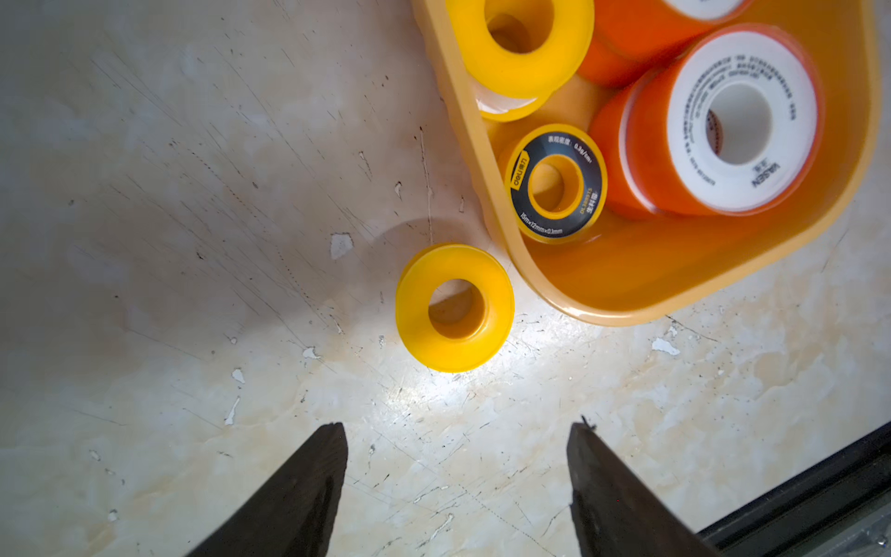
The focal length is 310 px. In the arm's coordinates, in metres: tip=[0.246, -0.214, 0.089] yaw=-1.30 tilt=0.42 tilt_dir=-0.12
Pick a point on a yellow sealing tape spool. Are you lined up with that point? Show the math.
Yellow sealing tape spool: pixel (453, 346)
Where the gripper would land: (430, 375)
Offset right in the picture ≈ 0.011 m
Offset up in the picture ≈ 0.011 m
Picture right, in the arm's axes = (cos(yaw), sin(yaw)) = (cos(-1.30), sin(-1.30)) = (0.267, -0.964)
Picture up, in the arm's axes = (-sin(yaw), cos(yaw)) = (0.964, 0.267)
Move = offset right × picture right + offset up × picture up = 0.011 × (0.267, -0.964) + 0.011 × (0.964, 0.267) = (0.014, -0.008) m
Goal = tip + move = (0.246, -0.214) + (0.014, -0.008) = (0.260, -0.222) m
Length of the move = √(0.014² + (-0.008)²) = 0.016 m
Lined up (within 0.02 m)? 0.016 < 0.02, so yes
